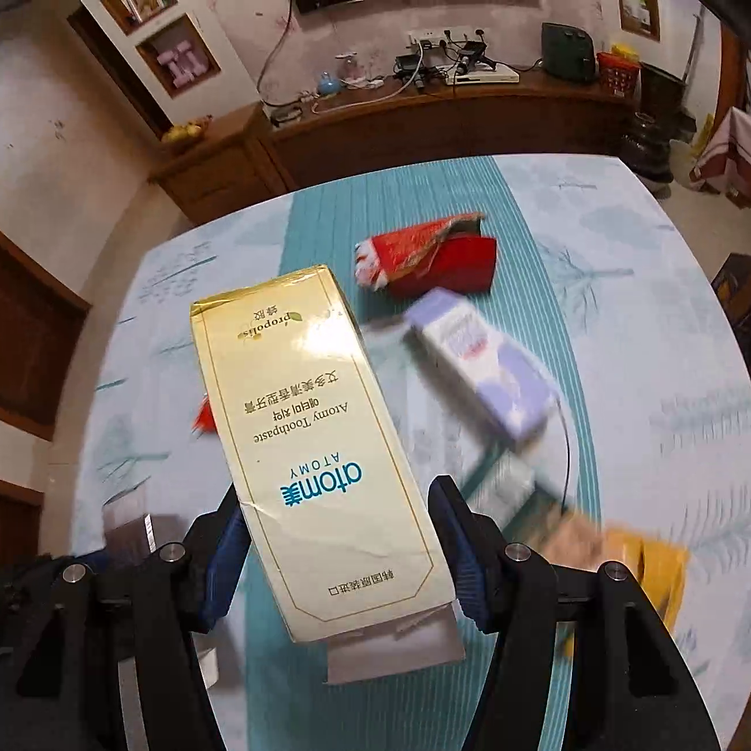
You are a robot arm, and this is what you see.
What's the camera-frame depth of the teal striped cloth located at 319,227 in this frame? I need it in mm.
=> 305
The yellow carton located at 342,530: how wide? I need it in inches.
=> 1.7
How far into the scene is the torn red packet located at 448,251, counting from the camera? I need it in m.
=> 0.213
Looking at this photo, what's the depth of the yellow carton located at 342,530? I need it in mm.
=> 79
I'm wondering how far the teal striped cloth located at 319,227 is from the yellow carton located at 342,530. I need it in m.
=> 0.293
